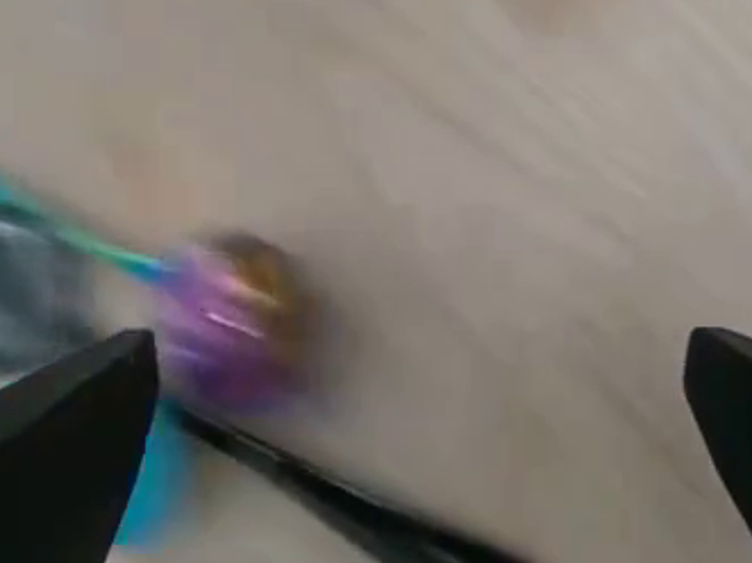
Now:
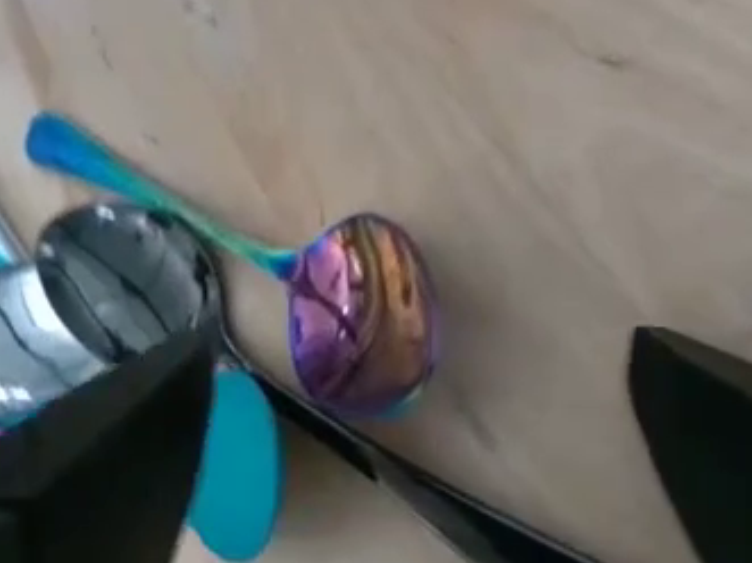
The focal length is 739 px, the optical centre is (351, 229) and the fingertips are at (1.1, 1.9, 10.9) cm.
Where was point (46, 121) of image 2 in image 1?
out of view
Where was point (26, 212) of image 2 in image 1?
out of view
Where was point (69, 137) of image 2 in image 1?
out of view
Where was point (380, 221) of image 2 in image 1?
[255, 242]
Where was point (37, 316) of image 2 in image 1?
out of view
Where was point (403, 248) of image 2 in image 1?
[277, 268]
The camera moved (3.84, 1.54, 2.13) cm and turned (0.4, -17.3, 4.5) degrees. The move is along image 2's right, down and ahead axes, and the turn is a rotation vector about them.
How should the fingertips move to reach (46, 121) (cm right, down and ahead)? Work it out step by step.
Same point in image 1: out of view, so can't triangulate
Depth by eye ≈ 21.8 cm
Right of the camera = (x − centre x) × depth ÷ focal length = (46 − 351) × 21.8 ÷ 739 = -9.0 cm
Down from the camera = (y − centre y) × depth ÷ focal length = (121 − 229) × 21.8 ÷ 739 = -3.2 cm
Offset = (right, down, depth) − fingertips = (-9.0, -3.2, 21.8) − (1.1, 1.9, 10.9) = (-10.1, -5.1, 10.9) cm
Between the fingers? no
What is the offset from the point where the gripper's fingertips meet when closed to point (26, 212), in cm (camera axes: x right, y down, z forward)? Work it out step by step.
Same point in image 1: out of view, so can't triangulate
Depth by eye ≈ 22.6 cm
Right of the camera = (x − centre x) × depth ÷ focal length = (26 − 351) × 22.6 ÷ 739 = -9.9 cm
Down from the camera = (y − centre y) × depth ÷ focal length = (212 − 229) × 22.6 ÷ 739 = -0.5 cm
Offset = (right, down, depth) − fingertips = (-9.9, -0.5, 22.6) − (1.1, 1.9, 10.9) = (-11.0, -2.4, 11.7) cm
Between the fingers? no
